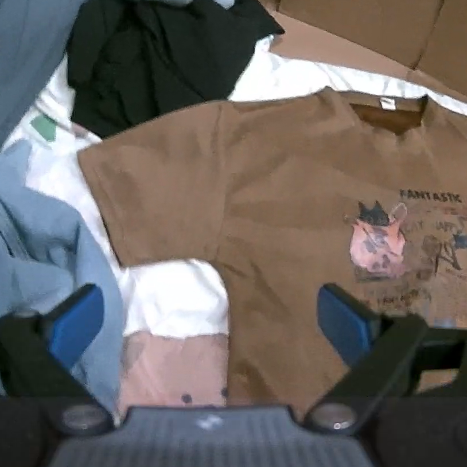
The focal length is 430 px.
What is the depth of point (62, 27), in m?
0.532
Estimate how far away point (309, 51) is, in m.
0.723
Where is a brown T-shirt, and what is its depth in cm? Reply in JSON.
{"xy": [419, 207], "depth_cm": 52.2}
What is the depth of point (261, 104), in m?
0.600
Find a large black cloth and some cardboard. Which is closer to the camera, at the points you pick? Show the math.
Large black cloth: pixel (141, 62), depth ≈ 56.7 cm
Cardboard: pixel (409, 20), depth ≈ 65.9 cm
Compare the depths: 56.7 < 65.9
Answer: large black cloth
